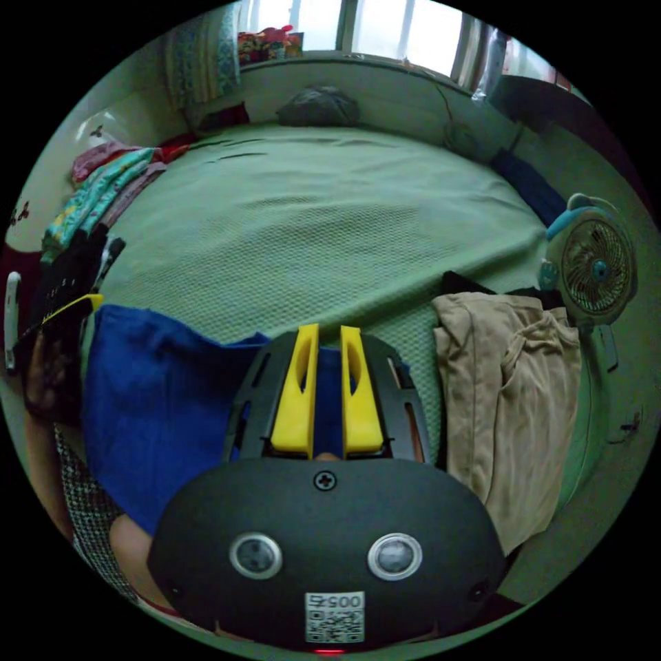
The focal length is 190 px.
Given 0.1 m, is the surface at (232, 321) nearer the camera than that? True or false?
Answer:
False
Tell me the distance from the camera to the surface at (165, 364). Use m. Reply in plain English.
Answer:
Its depth is about 0.188 m.
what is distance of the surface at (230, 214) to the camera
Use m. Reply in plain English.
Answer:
About 0.317 m.
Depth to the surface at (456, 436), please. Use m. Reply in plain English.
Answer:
Depth: 0.163 m.
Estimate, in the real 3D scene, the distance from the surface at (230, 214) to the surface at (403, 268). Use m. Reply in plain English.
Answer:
My estimate is 0.349 m.
